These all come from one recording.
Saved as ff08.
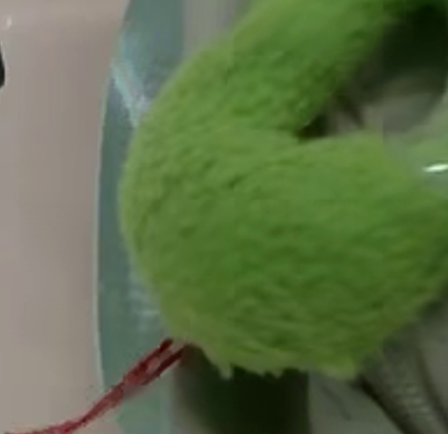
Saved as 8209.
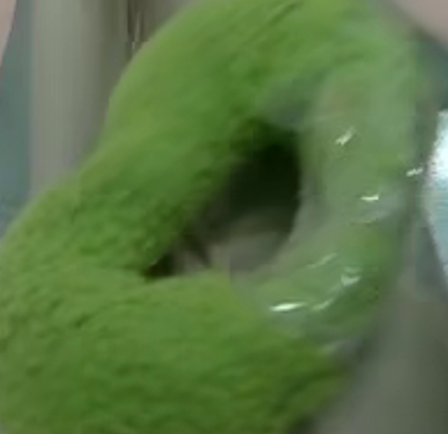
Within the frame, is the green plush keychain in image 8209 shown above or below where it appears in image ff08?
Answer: Below
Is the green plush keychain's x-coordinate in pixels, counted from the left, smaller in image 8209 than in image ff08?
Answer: Yes
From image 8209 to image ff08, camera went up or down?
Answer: Down
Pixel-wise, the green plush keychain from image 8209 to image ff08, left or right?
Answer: Right
